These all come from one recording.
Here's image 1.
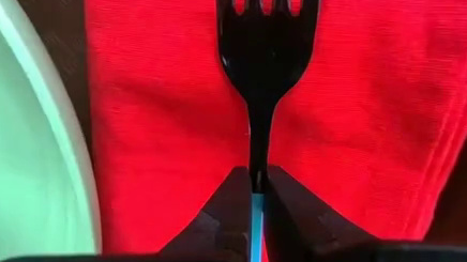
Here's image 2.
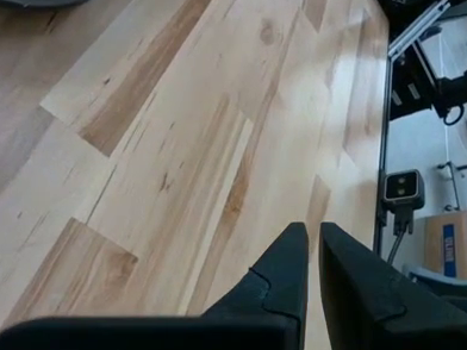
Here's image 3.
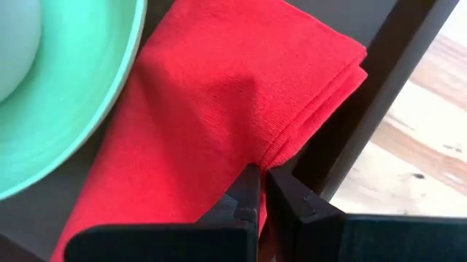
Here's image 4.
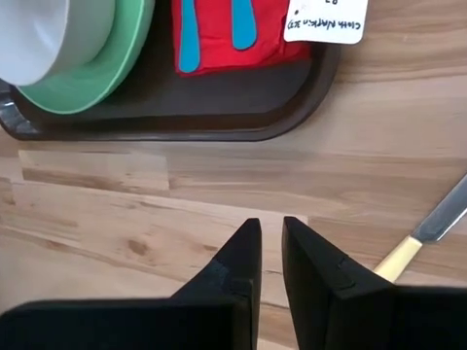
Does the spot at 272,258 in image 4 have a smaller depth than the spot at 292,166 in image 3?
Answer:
nope
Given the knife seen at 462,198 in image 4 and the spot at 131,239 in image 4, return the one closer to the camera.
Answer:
knife seen at 462,198 in image 4
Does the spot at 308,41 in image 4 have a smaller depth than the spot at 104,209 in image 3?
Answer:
nope
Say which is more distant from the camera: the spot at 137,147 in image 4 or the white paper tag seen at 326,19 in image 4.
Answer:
spot at 137,147 in image 4
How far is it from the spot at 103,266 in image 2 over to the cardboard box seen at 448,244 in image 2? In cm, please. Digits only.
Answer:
338.8
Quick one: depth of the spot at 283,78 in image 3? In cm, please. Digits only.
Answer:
11.2
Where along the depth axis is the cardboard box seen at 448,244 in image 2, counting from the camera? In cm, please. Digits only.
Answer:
300.1
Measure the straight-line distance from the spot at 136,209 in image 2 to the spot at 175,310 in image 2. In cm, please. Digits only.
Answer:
6.5
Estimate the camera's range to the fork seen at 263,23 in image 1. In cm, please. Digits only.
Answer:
9.3
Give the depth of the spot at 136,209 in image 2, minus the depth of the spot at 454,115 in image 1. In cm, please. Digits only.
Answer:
13.8
